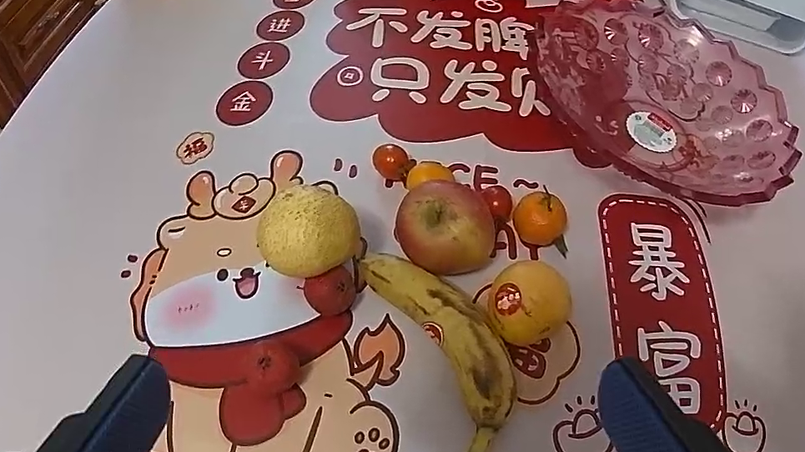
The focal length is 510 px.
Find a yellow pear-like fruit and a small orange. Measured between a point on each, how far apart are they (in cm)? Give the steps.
Yellow pear-like fruit: at (309, 232), depth: about 30.5 cm
Small orange: at (540, 213), depth: about 34.8 cm
Difference across the image: about 15.6 cm
Depth difference = 34.8 - 30.5 = 4.3 cm
Distance = sqrt(difference across the image^2 + depth difference^2) = sqrt(15.6^2 + 4.3^2) = 16.2 cm
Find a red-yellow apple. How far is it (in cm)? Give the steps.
Position in the image: (444, 220)
Edges: (395, 227), (495, 227)
Apparent size = 495 - 395 = 100 px
Actual size: about 6.5 cm
Distance = focal length * actual size / apparent size = 510 * 6.5 / 100 = 33.1 cm
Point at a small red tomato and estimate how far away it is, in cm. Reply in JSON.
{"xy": [392, 160], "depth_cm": 39.4}
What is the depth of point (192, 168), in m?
0.43
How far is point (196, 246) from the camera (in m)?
0.38
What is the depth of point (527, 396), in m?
0.30
